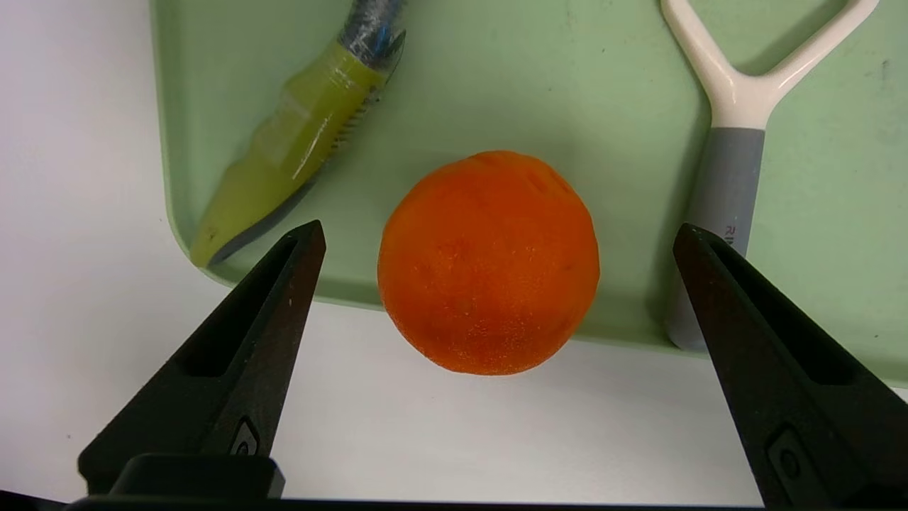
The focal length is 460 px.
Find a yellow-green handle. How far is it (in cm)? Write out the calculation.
Position in the image: (299, 150)
Endpoints: (250, 142), (310, 184)
Size in pixels = sqrt((310 - 250)**2 + (184 - 142)**2) = 73 px
Physical size ~ 2.9 cm
Distance = focal length * physical size / size in pixels = 460 * 2.9 / 73 = 18.3 cm
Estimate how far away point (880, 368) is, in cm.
19.0
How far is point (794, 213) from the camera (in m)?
0.181
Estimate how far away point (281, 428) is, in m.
0.240
